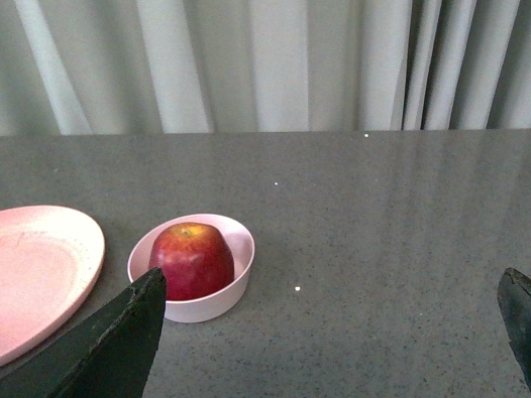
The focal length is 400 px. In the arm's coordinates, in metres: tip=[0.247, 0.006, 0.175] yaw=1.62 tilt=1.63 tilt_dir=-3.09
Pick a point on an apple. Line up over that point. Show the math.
Apple: pixel (192, 254)
Spot straight below the gripper: below the image
Error right in the image ≈ -0.106 m
Error up in the image ≈ 0.205 m
Image right, in the arm's axes = (cos(yaw), sin(yaw)) = (cos(1.62), sin(1.62)) = (-0.049, 0.999)
Image up, in the arm's axes = (-sin(yaw), cos(yaw)) = (-0.999, -0.049)
Move = error right × image right + error up × image up = -0.106 × (-0.049, 0.999) + 0.205 × (-0.999, -0.049) = (-0.200, -0.116) m
Target = tip + move = (0.247, 0.006) + (-0.200, -0.116) = (0.047, -0.110) m
Distance to move = √((-0.200)² + (-0.116)²) = 0.231 m
Already lined up (within 0.02 m)? 0.231 ≥ 0.02, so no
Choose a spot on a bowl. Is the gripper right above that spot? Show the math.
Bowl: pixel (201, 309)
Spot straight below the gripper: below the image
Error right in the image ≈ -0.101 m
Error up in the image ≈ 0.188 m
Image right, in the arm's axes = (cos(yaw), sin(yaw)) = (cos(1.62), sin(1.62)) = (-0.049, 0.999)
Image up, in the arm's axes = (-sin(yaw), cos(yaw)) = (-0.999, -0.049)
Move = error right × image right + error up × image up = -0.101 × (-0.049, 0.999) + 0.188 × (-0.999, -0.049) = (-0.183, -0.110) m
Target = tip + move = (0.247, 0.006) + (-0.183, -0.110) = (0.064, -0.104) m
Distance to move = √((-0.183)² + (-0.110)²) = 0.214 m
Lined up (within 0.02 m)? 0.214 ≥ 0.02, so no
